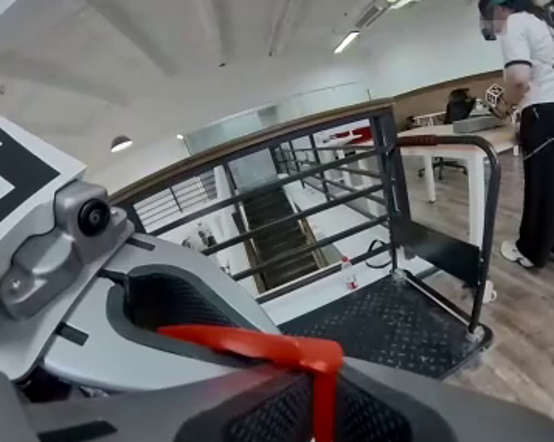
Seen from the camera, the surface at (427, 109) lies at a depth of 4.62 meters.
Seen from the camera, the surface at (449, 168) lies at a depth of 2.93 meters.
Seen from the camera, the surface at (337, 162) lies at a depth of 1.07 meters.
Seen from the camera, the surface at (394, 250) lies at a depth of 1.00 meters.
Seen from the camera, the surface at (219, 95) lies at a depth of 5.96 meters.
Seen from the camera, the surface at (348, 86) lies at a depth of 5.86 meters.
